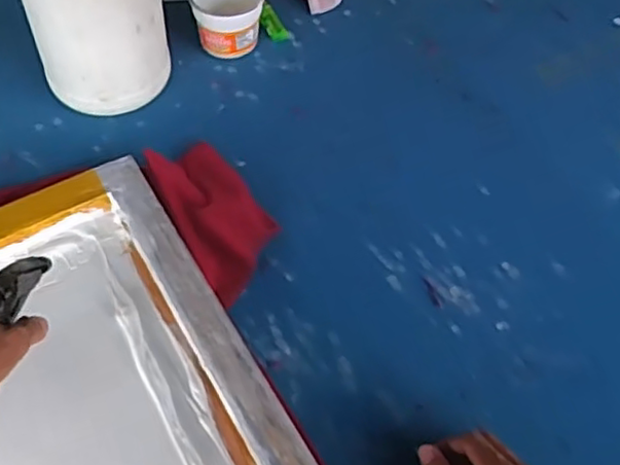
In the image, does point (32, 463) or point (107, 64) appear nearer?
point (32, 463)

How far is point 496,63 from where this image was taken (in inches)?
35.97

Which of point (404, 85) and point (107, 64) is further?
point (404, 85)

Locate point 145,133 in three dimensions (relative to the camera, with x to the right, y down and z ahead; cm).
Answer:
(-20.0, -12.0, 79.7)

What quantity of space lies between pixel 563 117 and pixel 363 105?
25.2cm

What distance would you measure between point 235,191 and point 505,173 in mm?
316

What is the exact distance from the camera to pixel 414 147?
0.829 m

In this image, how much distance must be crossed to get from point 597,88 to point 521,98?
3.78 inches

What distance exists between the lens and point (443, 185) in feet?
2.593

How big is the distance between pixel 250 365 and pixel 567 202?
42.3 cm

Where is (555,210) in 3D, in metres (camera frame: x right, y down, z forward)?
(0.276, -0.025, 0.777)

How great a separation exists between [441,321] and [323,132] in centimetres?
28.1

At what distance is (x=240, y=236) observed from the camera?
0.699 m

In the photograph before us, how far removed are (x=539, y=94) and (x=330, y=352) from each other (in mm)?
466

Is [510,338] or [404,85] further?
[404,85]

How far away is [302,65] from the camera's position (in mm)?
886

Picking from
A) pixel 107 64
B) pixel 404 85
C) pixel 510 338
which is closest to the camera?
pixel 510 338

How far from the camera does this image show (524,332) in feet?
2.202

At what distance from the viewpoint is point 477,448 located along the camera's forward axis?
0.552 meters

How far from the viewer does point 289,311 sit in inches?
26.48

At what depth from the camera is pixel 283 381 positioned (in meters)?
0.627

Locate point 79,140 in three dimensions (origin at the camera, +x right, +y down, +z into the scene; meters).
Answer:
(-0.277, -0.110, 0.788)

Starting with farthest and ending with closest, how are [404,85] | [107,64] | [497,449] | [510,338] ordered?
[404,85] → [107,64] → [510,338] → [497,449]
